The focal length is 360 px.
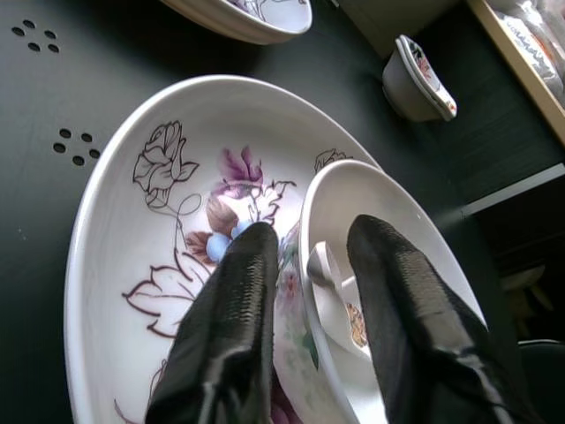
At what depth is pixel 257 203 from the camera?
0.175 meters

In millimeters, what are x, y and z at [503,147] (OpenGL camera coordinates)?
(334, 92, -529)

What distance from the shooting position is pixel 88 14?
16.2cm

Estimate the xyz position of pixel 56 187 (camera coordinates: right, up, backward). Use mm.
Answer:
(-74, 7, -116)

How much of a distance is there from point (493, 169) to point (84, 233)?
586 millimetres

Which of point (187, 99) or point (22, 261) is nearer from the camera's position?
point (22, 261)

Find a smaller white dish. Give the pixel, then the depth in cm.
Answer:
(349, 189), 17.1 cm

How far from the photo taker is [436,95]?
40.6 cm

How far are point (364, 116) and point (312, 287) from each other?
0.305 meters

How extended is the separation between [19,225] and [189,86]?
71mm

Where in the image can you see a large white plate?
(132, 230)

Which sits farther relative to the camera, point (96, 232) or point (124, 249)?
point (124, 249)

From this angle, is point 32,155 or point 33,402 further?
point 32,155

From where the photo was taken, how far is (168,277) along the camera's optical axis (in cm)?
12.5

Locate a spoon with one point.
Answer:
(319,263)

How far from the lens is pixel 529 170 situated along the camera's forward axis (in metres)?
0.507

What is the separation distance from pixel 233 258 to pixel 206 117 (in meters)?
0.088

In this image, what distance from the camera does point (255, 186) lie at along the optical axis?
7.08 inches

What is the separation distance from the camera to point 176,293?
124 millimetres

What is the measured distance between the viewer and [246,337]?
6.0cm
